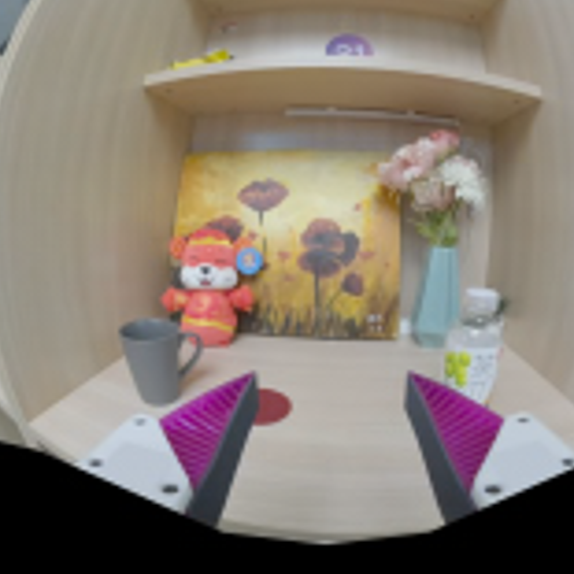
the shelf at x=327, y=83 depth from viewpoint: 49.8cm
spatial distance the grey mug at x=157, y=357 to the orange fox toy at x=209, y=290: 24.6cm
closer to viewer the orange fox toy at x=209, y=290 vs the grey mug at x=157, y=357: The grey mug
the light wooden desk at x=327, y=431 distance from lens: 36.6cm
the point at x=183, y=42 distance from lens: 56.1cm
depth of the point at x=316, y=109: 64.0cm
the point at x=298, y=149 distance from viewpoint: 66.6cm
